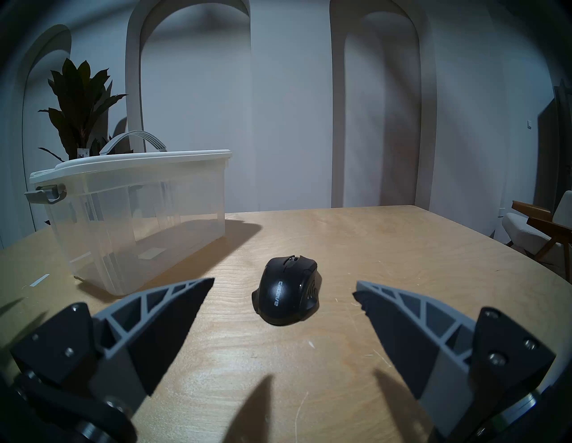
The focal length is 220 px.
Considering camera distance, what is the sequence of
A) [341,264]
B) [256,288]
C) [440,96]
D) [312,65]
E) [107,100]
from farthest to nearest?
[440,96], [312,65], [107,100], [341,264], [256,288]

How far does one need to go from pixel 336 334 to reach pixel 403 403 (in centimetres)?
8.3

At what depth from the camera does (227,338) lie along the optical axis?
0.197 m

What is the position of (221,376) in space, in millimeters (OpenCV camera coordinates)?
(-49, 124, 159)

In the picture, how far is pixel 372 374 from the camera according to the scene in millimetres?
154

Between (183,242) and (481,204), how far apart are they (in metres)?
2.350

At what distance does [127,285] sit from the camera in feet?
0.825

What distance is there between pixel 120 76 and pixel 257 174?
1100 millimetres

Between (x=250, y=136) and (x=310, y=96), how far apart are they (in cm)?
49.1

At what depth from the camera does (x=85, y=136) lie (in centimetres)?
106.1

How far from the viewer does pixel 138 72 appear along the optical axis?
4.263ft

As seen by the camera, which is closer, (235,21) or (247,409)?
(247,409)

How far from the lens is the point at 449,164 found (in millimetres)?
1546

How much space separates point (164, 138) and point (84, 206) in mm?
1528

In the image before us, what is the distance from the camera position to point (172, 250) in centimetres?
32.0

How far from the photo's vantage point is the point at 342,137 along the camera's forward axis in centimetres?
161.5

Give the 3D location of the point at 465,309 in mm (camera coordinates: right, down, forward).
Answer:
(203, 100, 208)

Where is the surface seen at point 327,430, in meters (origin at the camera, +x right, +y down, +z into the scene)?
(0.029, 0.135, 0.116)

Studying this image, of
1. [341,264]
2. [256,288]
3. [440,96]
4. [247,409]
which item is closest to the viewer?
[247,409]

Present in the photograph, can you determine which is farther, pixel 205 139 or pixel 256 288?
pixel 205 139

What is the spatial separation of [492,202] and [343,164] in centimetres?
147.6

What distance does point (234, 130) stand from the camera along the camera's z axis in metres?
1.506

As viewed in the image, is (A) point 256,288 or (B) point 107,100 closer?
(A) point 256,288
